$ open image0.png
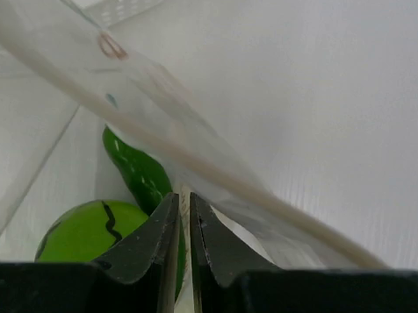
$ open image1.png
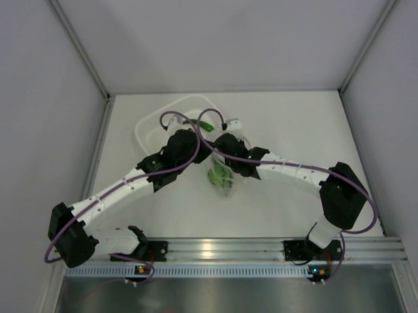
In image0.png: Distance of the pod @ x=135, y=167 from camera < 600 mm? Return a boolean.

True

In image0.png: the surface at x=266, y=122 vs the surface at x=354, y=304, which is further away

surface at x=266, y=122

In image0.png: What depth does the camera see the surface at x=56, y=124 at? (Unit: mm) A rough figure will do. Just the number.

273

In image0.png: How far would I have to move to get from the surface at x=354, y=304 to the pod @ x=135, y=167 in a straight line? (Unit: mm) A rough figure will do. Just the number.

232

